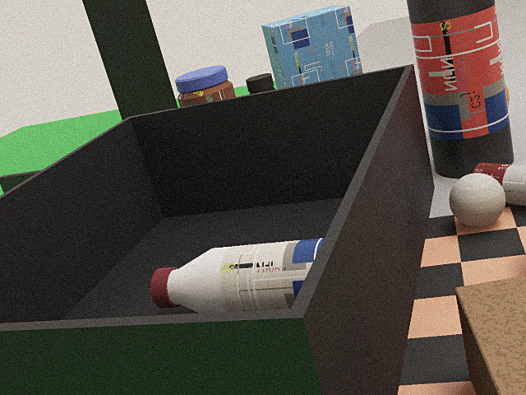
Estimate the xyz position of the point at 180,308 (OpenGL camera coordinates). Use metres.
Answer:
(-0.065, -0.087, -0.511)

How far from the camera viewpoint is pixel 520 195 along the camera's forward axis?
0.518 meters

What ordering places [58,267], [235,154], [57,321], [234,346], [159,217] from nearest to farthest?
[234,346] < [57,321] < [58,267] < [235,154] < [159,217]

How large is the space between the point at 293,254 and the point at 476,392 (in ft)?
0.473

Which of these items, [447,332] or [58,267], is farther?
[58,267]

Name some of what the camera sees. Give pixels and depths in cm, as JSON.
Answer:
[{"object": "ball", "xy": [477, 200], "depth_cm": 49.4}]

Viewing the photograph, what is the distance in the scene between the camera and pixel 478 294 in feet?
1.074

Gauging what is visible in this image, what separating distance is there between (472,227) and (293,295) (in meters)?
0.181

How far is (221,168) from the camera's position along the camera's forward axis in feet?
2.196

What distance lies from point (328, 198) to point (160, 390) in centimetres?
40.4

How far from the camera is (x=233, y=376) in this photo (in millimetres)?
249

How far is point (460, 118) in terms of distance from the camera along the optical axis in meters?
0.594

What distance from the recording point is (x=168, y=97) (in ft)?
11.254

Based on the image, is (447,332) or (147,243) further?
(147,243)

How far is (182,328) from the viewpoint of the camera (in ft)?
0.812

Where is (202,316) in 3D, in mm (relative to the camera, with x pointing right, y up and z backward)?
(-23, -45, -247)

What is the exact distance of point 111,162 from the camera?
637 mm

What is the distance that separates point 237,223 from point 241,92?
456.9cm
